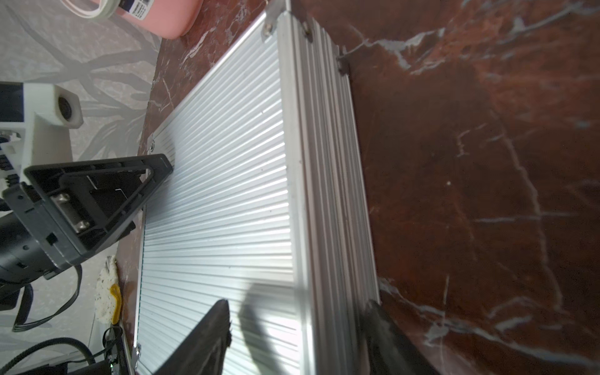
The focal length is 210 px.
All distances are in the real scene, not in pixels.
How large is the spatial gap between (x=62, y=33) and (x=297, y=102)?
64.7cm

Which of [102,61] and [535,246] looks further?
[102,61]

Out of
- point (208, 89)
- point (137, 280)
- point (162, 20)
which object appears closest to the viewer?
point (208, 89)

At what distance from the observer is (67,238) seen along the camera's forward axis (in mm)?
143

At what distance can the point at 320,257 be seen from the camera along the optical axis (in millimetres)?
77

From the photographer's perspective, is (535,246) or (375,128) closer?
(535,246)

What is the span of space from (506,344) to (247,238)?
11.6cm

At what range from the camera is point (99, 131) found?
1.695 ft

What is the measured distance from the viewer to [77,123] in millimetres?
202

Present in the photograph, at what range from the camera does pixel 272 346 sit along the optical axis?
0.279 feet

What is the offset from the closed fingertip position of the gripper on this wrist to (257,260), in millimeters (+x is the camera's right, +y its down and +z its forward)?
(-17, -20, 1)

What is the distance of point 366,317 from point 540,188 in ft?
0.280

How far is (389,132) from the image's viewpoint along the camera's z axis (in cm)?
12.5

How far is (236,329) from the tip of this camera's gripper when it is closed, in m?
0.030

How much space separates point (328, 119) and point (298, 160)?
31 mm

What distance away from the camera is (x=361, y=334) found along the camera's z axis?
0.087m

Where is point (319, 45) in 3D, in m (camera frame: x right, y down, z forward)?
(0.013, -0.069, 0.108)

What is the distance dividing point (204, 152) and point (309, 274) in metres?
0.107

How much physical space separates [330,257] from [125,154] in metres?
0.677

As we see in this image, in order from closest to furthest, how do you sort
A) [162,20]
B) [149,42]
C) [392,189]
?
[392,189]
[162,20]
[149,42]

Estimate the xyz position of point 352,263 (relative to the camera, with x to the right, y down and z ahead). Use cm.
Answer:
(2.7, 3.1, 9.3)

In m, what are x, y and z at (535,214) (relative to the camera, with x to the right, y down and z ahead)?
(0.097, 0.010, 0.084)

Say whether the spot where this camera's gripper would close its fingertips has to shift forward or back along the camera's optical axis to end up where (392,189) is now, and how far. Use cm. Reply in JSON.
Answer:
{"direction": "forward", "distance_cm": 2.5}

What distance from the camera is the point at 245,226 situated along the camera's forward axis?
0.105 meters

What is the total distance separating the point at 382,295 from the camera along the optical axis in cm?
11.7

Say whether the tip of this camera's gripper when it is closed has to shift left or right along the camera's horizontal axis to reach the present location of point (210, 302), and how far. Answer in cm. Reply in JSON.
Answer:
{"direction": "left", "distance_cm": 4.6}

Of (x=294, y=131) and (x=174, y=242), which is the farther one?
(x=174, y=242)
